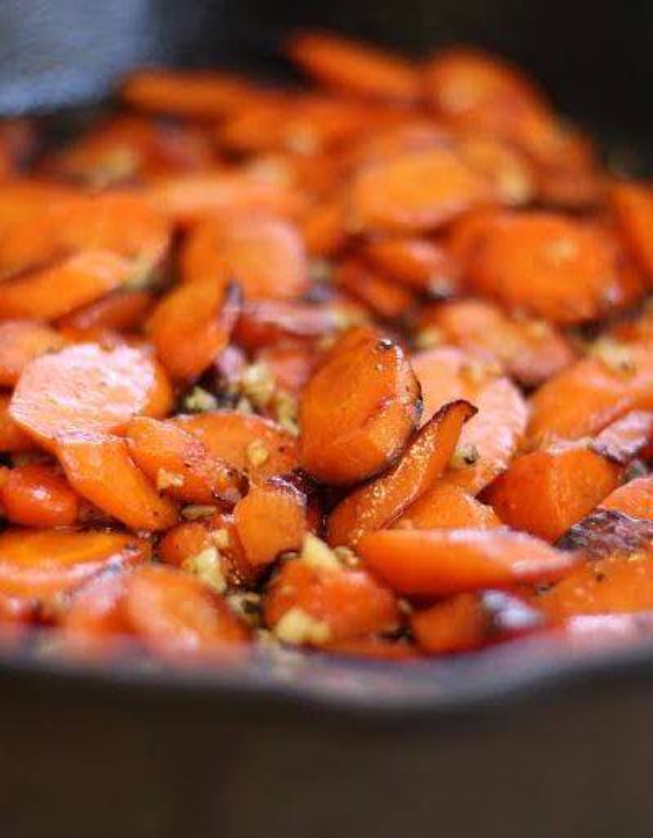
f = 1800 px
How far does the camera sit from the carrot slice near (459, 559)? The camera is 0.332 m from the carrot slice near (459, 559).
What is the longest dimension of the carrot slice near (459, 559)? Probably 0.040 m.
